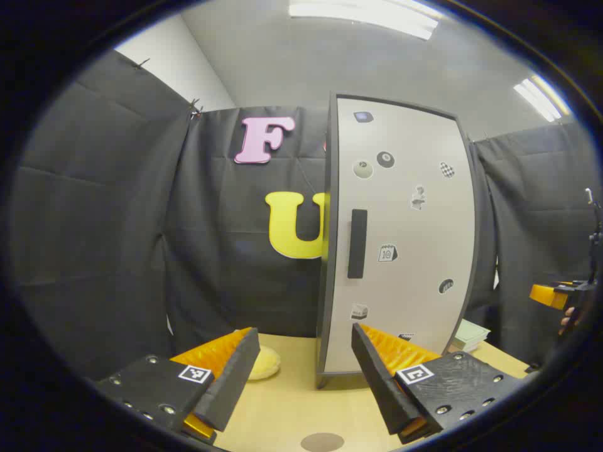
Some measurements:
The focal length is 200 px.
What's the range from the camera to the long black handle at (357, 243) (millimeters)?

Approximately 374 mm.

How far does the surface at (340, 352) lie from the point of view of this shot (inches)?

It's 15 in away.

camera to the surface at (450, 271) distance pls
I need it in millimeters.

The camera is 380 mm from the surface at (450, 271).

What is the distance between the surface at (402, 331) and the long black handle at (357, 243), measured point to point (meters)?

The distance is about 0.30 m.

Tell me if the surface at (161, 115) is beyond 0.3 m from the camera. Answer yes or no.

Yes.

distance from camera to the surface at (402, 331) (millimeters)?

Looks like 385 mm.

